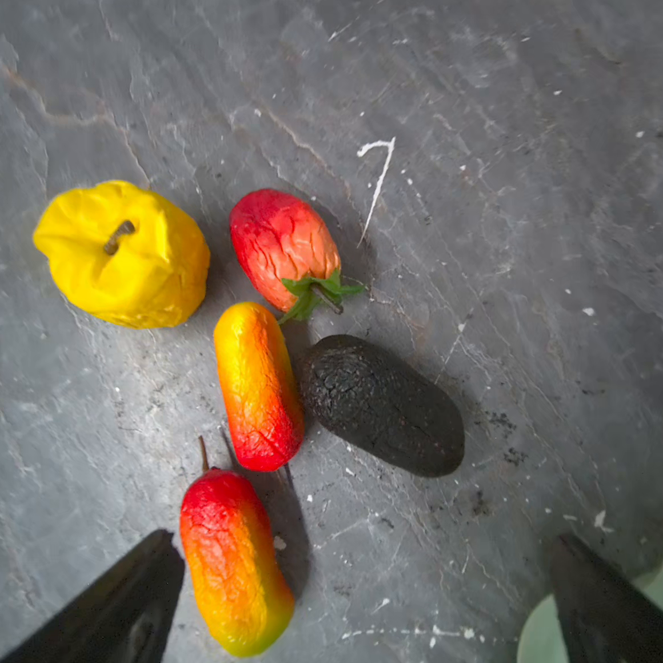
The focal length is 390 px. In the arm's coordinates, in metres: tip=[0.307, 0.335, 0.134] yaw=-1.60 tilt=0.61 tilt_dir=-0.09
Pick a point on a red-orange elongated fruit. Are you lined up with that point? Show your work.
Red-orange elongated fruit: at (264, 409)
Going straight down, the gripper lands at: (359, 455)
Error right in the picture: about -0.048 m
Error up in the picture: about 0.026 m
Picture right, in the arm's axes = (cos(yaw), sin(yaw)) = (cos(-1.60), sin(-1.60)) = (-0.029, -1.000)
Picture up, in the arm's axes = (-sin(yaw), cos(yaw)) = (1.000, -0.029)
Move = error right * picture right + error up * picture up = -0.048 * (-0.029, -1.000) + 0.026 * (1.000, -0.029) = (0.027, 0.047) m
Goal = tip + move = (0.307, 0.335) + (0.027, 0.047) = (0.334, 0.382) m
Length of the move = sqrt(0.027^2 + 0.047^2) = 0.054 m
Lined up (within 0.02 m)? 0.054 >= 0.02, so no
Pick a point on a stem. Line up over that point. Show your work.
Stem: at (127, 228)
Going straight down, the gripper lands at: (359, 455)
Error right in the picture: about -0.104 m
Error up in the picture: about 0.101 m
Picture right, in the arm's axes = (cos(yaw), sin(yaw)) = (cos(-1.60), sin(-1.60)) = (-0.029, -1.000)
Picture up, in the arm's axes = (-sin(yaw), cos(yaw)) = (1.000, -0.029)
Move = error right * picture right + error up * picture up = -0.104 * (-0.029, -1.000) + 0.101 * (1.000, -0.029) = (0.104, 0.101) m
Goal = tip + move = (0.307, 0.335) + (0.104, 0.101) = (0.411, 0.436) m
Length of the move = sqrt(0.104^2 + 0.101^2) = 0.145 m
Already lined up (within 0.02 m)? 0.145 >= 0.02, so no
